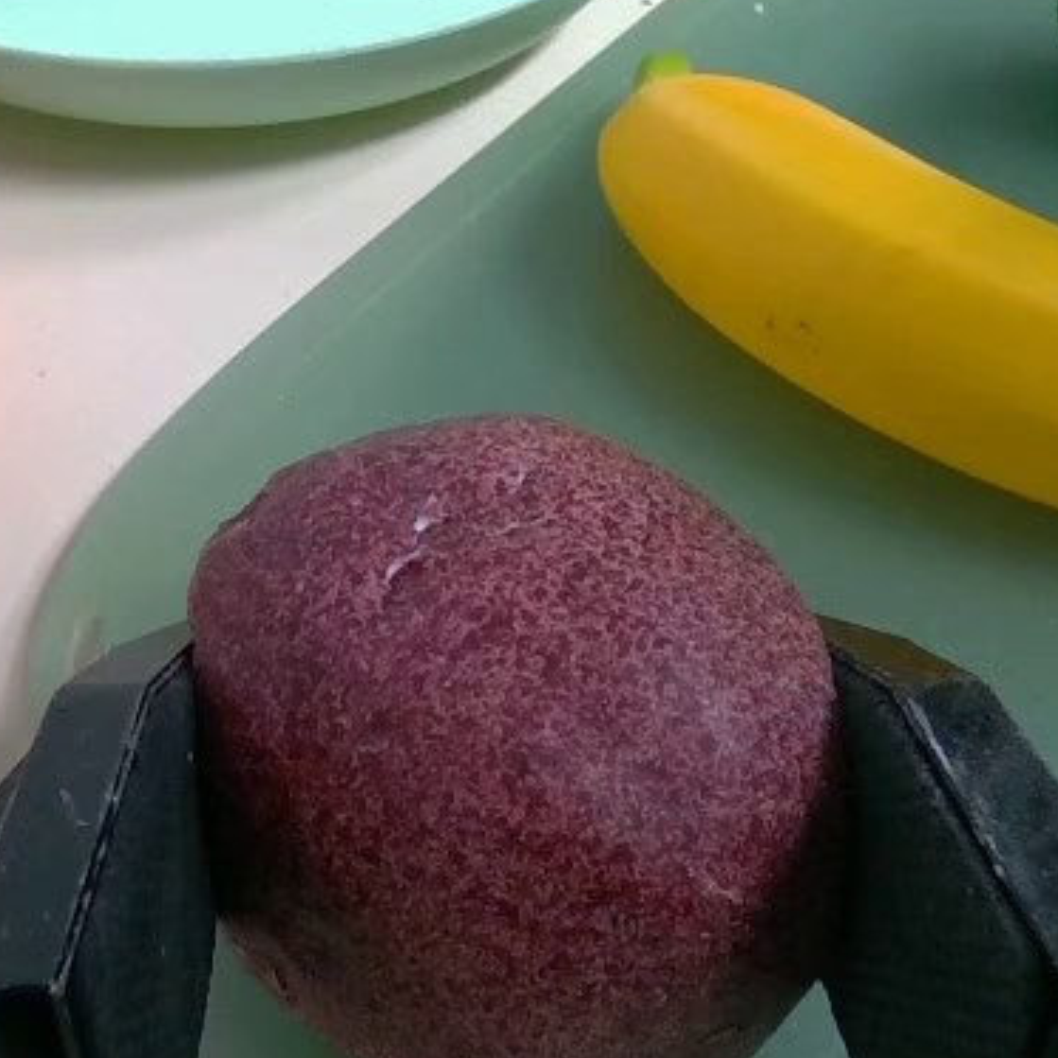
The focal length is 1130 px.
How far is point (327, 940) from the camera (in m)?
0.081
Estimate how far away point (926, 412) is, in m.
0.143
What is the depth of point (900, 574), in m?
0.148
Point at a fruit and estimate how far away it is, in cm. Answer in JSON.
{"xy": [520, 724], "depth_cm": 7.6}
